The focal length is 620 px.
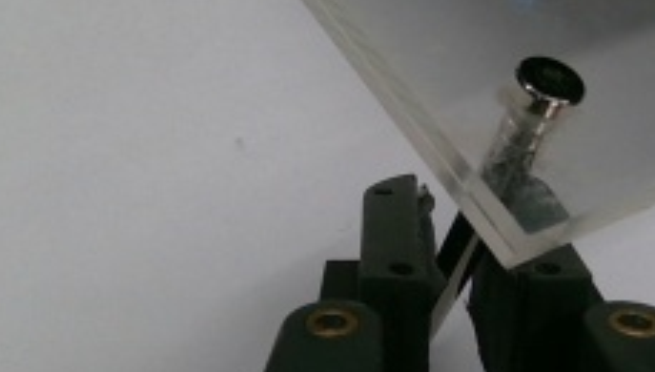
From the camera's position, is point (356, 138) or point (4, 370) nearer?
point (4, 370)

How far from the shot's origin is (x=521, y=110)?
60 mm

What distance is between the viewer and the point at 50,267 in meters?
0.135

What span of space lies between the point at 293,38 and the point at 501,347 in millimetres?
118

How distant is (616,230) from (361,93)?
72 millimetres

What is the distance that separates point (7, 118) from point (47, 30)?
0.105 ft

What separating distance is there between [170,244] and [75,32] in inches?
2.98

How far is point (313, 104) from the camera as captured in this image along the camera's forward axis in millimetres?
160

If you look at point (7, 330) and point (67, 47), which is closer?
point (7, 330)

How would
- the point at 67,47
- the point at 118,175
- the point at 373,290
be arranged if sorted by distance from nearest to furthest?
the point at 373,290 < the point at 118,175 < the point at 67,47

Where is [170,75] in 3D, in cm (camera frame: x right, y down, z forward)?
(-4.0, -2.8, 16.8)

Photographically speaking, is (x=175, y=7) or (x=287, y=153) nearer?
(x=287, y=153)

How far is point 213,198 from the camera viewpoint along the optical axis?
144 mm

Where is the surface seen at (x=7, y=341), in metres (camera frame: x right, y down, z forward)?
(-0.061, 0.030, 0.125)

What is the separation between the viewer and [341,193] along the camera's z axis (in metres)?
0.143

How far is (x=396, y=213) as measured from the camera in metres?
0.089

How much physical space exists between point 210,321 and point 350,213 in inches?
1.49

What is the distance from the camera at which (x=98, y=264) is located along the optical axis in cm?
13.5

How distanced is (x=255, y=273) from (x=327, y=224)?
0.062ft

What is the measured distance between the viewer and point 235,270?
0.435 feet

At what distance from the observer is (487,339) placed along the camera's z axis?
86 millimetres

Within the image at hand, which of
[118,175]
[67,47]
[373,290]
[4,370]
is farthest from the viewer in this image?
[67,47]

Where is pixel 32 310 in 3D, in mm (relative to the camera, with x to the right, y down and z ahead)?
(-58, 25, 129)
